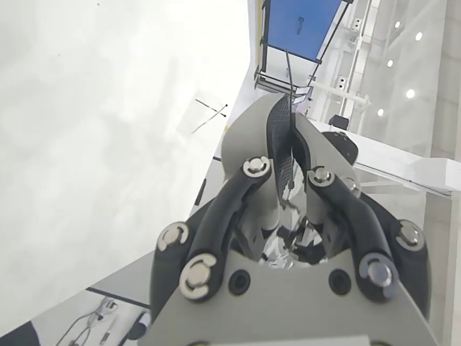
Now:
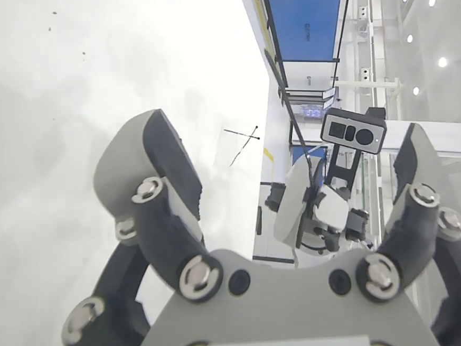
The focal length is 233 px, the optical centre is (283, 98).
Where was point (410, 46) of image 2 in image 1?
[388, 70]
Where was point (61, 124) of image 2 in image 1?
[59, 59]
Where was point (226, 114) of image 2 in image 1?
[201, 85]
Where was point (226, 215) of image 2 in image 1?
[175, 178]
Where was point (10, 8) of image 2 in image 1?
out of view
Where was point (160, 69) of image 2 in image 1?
[156, 30]
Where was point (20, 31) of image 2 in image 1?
out of view
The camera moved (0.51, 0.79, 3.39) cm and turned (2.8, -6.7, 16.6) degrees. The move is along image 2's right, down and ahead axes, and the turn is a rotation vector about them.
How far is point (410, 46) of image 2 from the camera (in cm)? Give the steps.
In image 1: (388, 70)
Lens distortion: small
With the camera's turn undone = (388, 70) rotated by (-2.8, 6.7, -16.6) degrees = (410, 46)
Parallax in x = 410 − 410 = 0 px, too small to triangulate
Estimated depth ≈ 432.0 cm
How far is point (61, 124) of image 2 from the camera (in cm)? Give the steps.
In image 1: (59, 59)
Lens distortion: small
With the camera's turn undone = (59, 59) rotated by (-2.8, 6.7, -16.6) degrees = (106, 129)
Parallax in x = 106 − 61 = 45 px
Pixels from centre = 106 − 283 = -177 px
Depth = (focal length × move right − pixels from centre × move ahead) ÷ parallax = (233 × 0.51 − (-177) × 3.39) ÷ 45 = (118.83 − (-600.03)) ÷ 45 = 718.86 ÷ 45 = 16.0 cm
